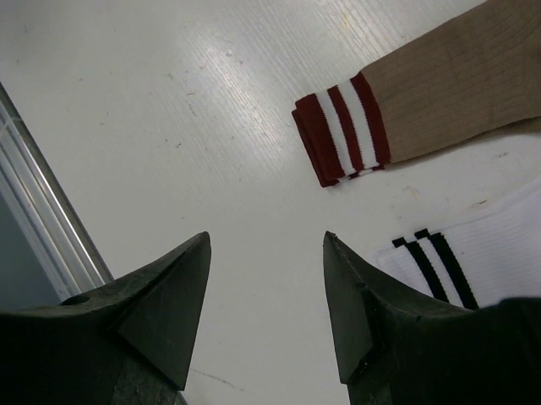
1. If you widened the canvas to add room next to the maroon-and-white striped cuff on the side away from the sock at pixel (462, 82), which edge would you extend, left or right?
left
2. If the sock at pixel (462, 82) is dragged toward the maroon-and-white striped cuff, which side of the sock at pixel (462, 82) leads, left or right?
left
